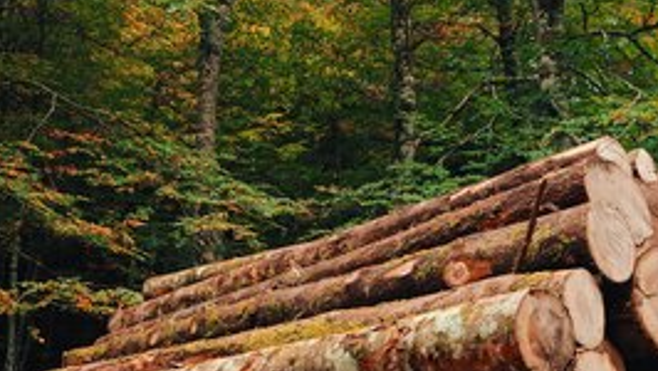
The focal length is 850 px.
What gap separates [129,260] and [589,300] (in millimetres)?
16181

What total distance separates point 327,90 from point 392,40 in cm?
177

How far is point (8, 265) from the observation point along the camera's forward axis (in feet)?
68.8

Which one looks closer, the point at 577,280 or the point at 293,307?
the point at 577,280

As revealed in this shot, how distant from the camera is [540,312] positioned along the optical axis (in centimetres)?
326

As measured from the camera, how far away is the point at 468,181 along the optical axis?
539 inches

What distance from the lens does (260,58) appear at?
754 inches

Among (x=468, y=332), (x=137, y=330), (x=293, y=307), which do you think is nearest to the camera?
(x=468, y=332)

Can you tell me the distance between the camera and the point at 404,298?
5.01m

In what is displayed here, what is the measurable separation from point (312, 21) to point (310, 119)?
251 cm

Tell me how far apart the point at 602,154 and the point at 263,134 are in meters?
14.7

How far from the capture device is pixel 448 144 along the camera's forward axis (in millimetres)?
15986

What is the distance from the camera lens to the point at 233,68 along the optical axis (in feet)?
63.5

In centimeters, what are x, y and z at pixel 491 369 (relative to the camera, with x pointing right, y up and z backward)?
(61, -71, -329)

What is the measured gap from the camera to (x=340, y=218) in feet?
56.8

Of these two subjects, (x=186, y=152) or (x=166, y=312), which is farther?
(x=186, y=152)

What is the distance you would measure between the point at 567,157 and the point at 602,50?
11.8m

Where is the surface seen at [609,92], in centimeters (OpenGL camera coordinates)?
(465, 153, -1471)

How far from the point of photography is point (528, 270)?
3.96m

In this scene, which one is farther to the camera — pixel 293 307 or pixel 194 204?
pixel 194 204

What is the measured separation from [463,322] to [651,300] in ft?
2.71

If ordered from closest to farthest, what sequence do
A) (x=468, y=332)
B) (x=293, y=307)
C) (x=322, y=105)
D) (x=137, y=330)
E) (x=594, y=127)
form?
(x=468, y=332) → (x=293, y=307) → (x=137, y=330) → (x=594, y=127) → (x=322, y=105)

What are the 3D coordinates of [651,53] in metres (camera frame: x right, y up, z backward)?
(5.51, 2.26, -15.26)
